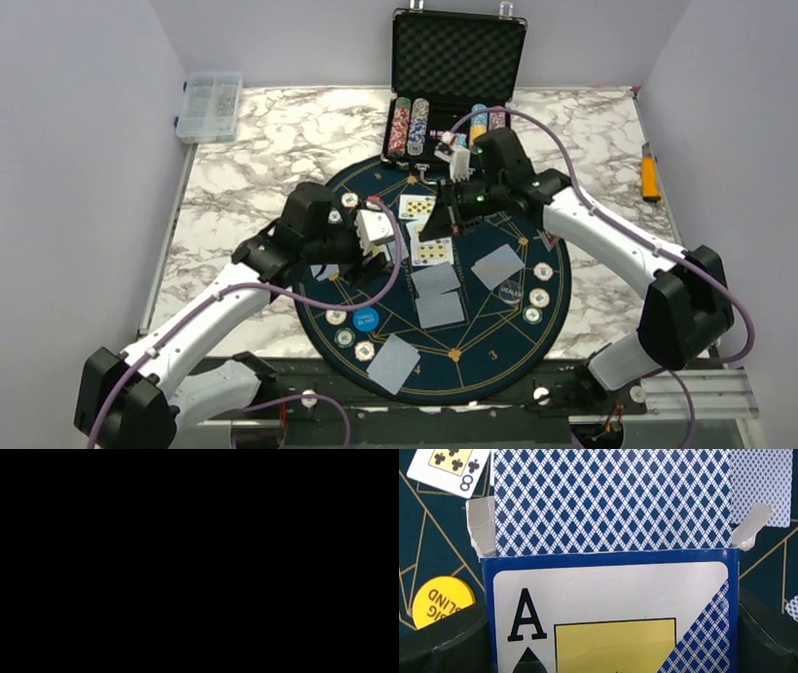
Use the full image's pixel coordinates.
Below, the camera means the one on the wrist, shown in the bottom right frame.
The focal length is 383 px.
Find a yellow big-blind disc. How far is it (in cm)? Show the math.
Pixel: (442, 600)
Edge pixels: (412, 610), (467, 584)
Apparent size = √((467 − 412)² + (610 − 584)²) = 61 px
Real size ≈ 5.0 cm
Depth = focal length × real size / apparent size = 383 × 5.0 / 61 = 31.4 cm
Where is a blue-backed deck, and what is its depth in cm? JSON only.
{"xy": [611, 498], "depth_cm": 10.0}
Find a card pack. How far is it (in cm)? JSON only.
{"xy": [610, 615], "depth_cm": 9.7}
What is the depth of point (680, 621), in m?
0.098
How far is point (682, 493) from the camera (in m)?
0.102
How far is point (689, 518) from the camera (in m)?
0.101
